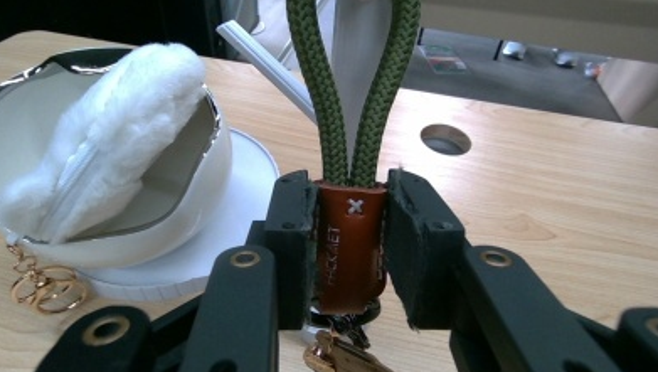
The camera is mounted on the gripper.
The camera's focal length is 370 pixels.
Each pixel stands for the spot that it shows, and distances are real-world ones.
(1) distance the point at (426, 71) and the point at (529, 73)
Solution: About 55 centimetres, straight-line.
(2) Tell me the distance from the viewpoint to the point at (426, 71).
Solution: 181 centimetres from the camera.
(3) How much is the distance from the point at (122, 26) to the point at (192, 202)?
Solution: Approximately 132 centimetres.
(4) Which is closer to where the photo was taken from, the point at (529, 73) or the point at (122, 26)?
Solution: That's the point at (122, 26).
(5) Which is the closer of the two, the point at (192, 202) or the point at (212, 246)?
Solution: The point at (192, 202) is nearer the lens.
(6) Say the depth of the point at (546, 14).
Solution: About 130 centimetres from the camera.
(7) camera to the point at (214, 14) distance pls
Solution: I'd estimate 135 centimetres.
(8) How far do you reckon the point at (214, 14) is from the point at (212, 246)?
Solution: ~135 centimetres
